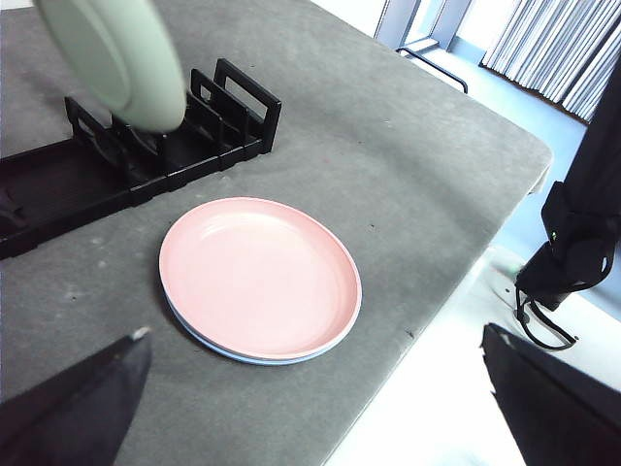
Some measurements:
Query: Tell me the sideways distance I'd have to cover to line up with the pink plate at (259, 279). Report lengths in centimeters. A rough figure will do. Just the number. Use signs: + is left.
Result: 6
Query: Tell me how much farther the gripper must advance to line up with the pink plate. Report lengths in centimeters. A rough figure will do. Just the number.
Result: 31
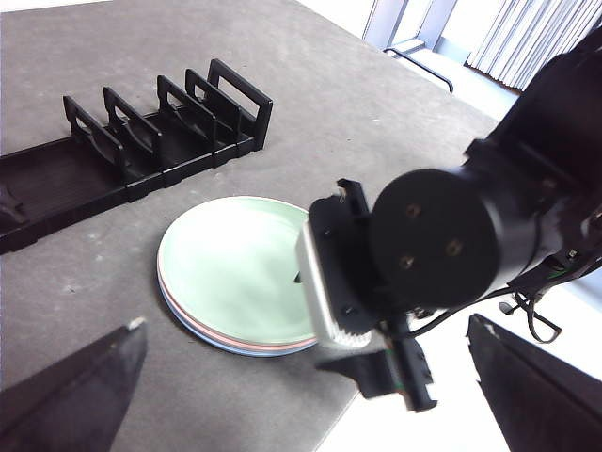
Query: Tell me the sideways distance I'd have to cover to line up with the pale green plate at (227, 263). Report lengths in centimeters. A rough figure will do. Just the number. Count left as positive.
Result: 9
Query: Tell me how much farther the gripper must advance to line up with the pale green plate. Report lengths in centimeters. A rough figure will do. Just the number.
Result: 31
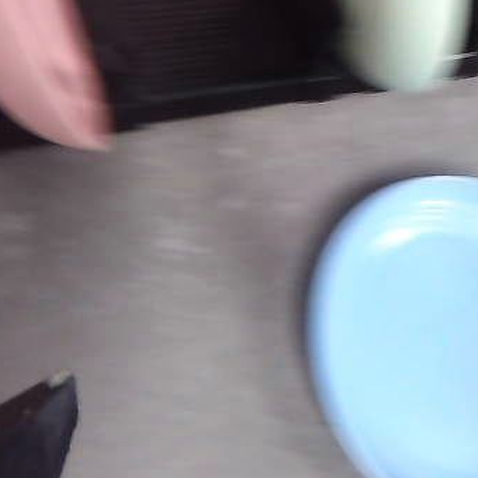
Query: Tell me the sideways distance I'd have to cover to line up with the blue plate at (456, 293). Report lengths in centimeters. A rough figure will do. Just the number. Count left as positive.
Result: -8
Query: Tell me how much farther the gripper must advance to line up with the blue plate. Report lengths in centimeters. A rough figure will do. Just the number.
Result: 25
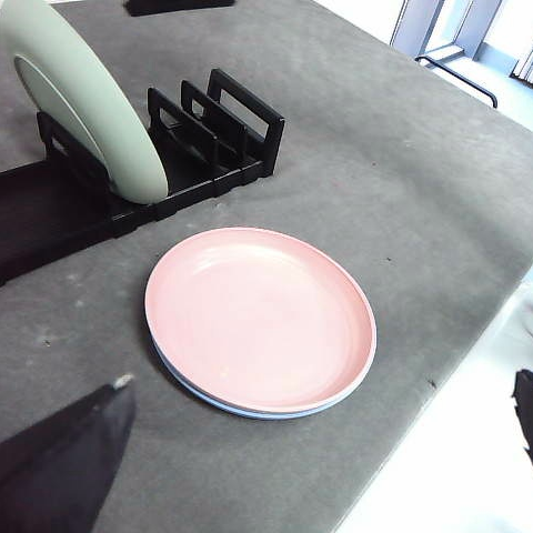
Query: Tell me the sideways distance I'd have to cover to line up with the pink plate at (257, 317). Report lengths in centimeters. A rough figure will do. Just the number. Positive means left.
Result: 7
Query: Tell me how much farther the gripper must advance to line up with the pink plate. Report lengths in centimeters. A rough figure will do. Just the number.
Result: 31
